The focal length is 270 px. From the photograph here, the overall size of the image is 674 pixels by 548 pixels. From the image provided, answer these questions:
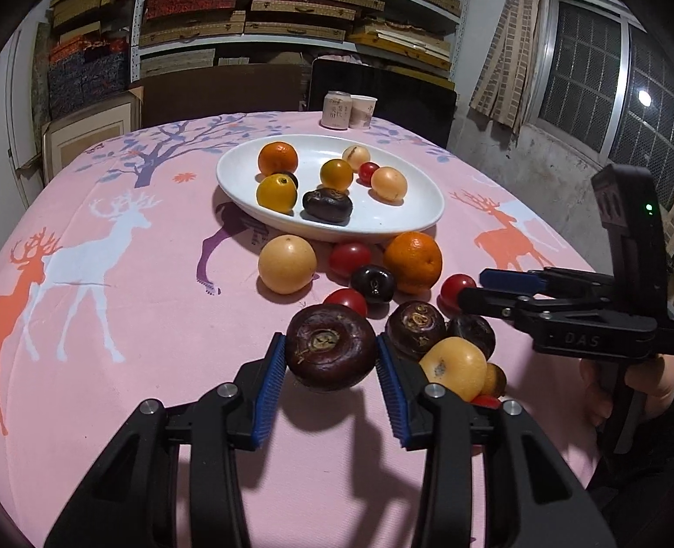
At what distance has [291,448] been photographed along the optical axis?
112mm

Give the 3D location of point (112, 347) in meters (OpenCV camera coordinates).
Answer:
(-0.144, 0.048, 0.122)

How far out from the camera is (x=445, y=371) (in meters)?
0.12

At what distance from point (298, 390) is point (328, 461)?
4.4cm

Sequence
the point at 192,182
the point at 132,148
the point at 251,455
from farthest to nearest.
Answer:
the point at 132,148, the point at 192,182, the point at 251,455

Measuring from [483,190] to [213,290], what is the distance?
465 mm

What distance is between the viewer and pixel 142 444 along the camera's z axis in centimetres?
4.6

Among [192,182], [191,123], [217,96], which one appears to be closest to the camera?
[192,182]

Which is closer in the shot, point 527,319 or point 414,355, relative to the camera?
point 527,319

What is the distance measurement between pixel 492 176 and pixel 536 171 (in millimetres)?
341

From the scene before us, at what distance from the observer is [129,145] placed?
0.38 metres

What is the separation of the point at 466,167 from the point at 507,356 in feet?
1.48

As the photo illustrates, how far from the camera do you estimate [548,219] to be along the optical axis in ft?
3.70

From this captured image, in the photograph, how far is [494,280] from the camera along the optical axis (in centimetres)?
19.5

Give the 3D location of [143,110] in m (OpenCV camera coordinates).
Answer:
(-0.934, -0.802, 0.856)

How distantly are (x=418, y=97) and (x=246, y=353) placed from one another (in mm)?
1717

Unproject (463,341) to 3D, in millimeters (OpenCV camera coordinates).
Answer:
(73, 39, 137)

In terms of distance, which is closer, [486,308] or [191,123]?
[486,308]

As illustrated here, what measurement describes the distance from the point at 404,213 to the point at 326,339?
0.710 ft

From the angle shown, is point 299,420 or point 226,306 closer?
point 299,420

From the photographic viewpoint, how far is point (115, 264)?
171mm

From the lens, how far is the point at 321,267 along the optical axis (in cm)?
21.4

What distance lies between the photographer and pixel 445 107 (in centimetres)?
141.7
